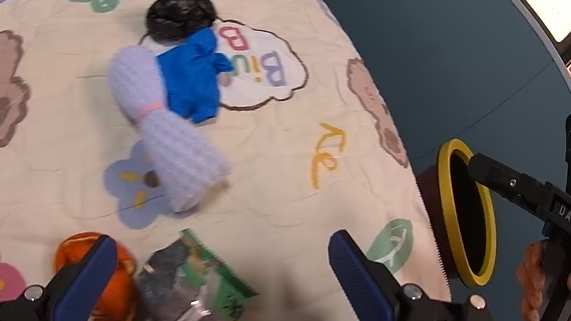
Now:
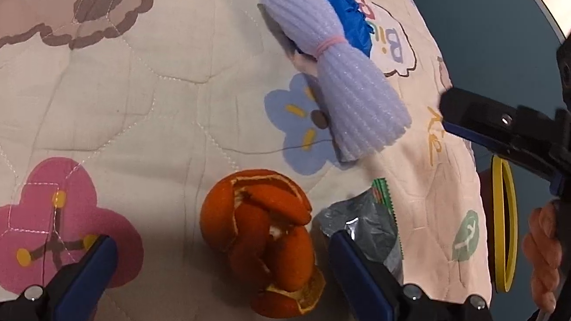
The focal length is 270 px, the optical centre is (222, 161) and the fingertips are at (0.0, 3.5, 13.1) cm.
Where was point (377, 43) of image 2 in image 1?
[247, 75]
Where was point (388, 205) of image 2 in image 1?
[195, 251]
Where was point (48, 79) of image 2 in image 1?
out of view
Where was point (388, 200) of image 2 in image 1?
[197, 246]
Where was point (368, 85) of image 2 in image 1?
[171, 145]
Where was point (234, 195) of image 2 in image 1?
[63, 254]
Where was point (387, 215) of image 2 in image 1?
[191, 259]
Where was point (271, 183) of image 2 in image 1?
[85, 243]
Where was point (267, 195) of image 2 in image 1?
[78, 252]
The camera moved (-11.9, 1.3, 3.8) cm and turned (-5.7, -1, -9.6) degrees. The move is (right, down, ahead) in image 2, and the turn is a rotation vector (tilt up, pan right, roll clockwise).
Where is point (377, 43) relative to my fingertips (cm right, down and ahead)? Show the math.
Same point in image 1: (247, 75)
Lens distortion: too large to triangulate
Depth ≈ 24.1 cm
Right of the camera ≈ 17.2 cm
Down from the camera ≈ -13.1 cm
Offset = (right, down, depth) − fingertips = (17.2, -13.1, 24.1) − (0.0, 3.5, 13.1) = (17.2, -16.6, 11.0) cm
Between the fingers? no
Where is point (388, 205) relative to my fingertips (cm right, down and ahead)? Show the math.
Same point in image 1: (195, 251)
Lens distortion: too large to triangulate
Depth ≈ 13.4 cm
Right of the camera ≈ 9.7 cm
Down from the camera ≈ 2.5 cm
Offset = (right, down, depth) − fingertips = (9.7, 2.5, 13.4) − (0.0, 3.5, 13.1) = (9.7, -1.0, 0.3) cm
Between the fingers? no
